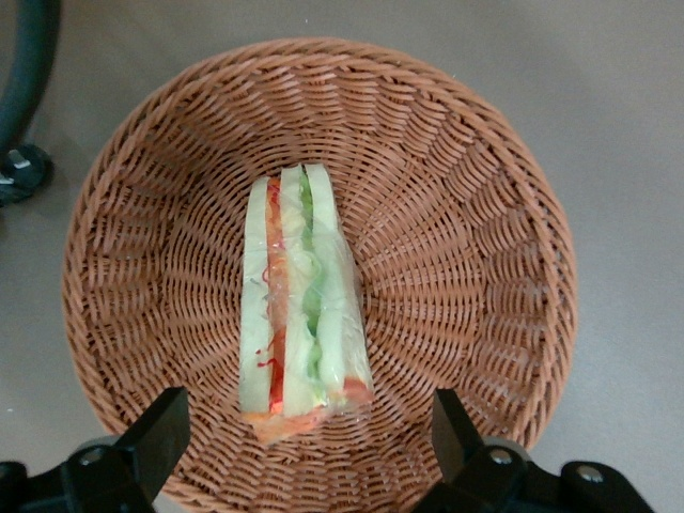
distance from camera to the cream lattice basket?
Cream lattice basket not visible.
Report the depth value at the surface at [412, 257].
262 millimetres.
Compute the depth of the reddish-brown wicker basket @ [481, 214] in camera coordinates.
246 millimetres.
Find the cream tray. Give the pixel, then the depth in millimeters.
Cream tray not visible.
